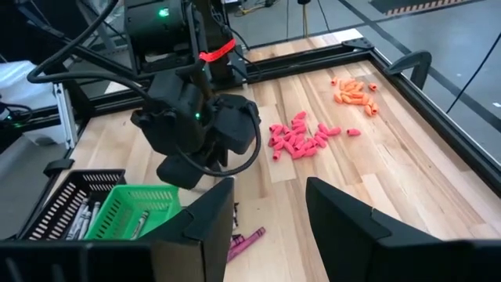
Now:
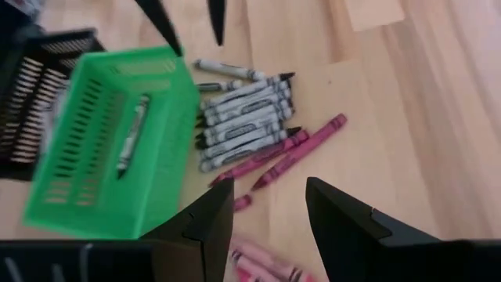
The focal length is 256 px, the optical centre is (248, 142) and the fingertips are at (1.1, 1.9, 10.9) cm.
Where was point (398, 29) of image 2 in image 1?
[293, 182]
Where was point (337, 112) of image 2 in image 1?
[260, 225]
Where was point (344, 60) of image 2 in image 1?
[266, 197]
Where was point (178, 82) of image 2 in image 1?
[173, 205]
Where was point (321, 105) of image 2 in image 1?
[252, 221]
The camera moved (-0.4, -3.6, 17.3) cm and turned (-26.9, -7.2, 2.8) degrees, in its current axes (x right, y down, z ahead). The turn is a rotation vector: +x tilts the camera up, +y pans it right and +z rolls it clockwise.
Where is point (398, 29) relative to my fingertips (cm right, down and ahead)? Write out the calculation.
Match in image 1: (293, 182)
Lens distortion: small
Corrected for the turn = (293, 182) rotated by (26.9, 7.2, -2.8) degrees = (329, 55)
Shift in x = 329 - 398 = -69 px
Pixels from centre = 329 - 248 = 81 px
Depth = (focal length × move right - pixels from centre × move ahead) / shift = (256 × (-0.4) - 81 × 17.3) / (-69) = (-102.4 - 1401.3) / (-69) = -1503.7 / (-69) = 21.8 cm
Right of the camera ≈ 13.0 cm
Down from the camera ≈ -9.8 cm
Offset = (right, down, depth) - fingertips = (13.0, -9.8, 21.8) - (1.1, 1.9, 10.9) = (11.9, -11.7, 10.9) cm
Would the fingertips close on that exact spot? no
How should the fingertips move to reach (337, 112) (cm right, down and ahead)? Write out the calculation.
Match in image 1: (260, 225)
Lens distortion: small
Corrected for the turn = (260, 225) rotated by (26.9, 7.2, -2.8) degrees = (293, 100)
Shift in x = 293 - 337 = -44 px
Pixels from centre = 293 - 248 = 45 px
Depth = (focal length × move right - pixels from centre × move ahead) / shift = (256 × (-0.4) - 45 × 17.3) / (-44) = (-102.4 - 778.5) / (-44) = -880.9 / (-44) = 20.0 cm
Right of the camera ≈ 7.1 cm
Down from the camera ≈ -2.4 cm
Offset = (right, down, depth) - fingertips = (7.1, -2.4, 20.0) - (1.1, 1.9, 10.9) = (6.0, -4.3, 9.1) cm
Would the fingertips close on that exact spot? no
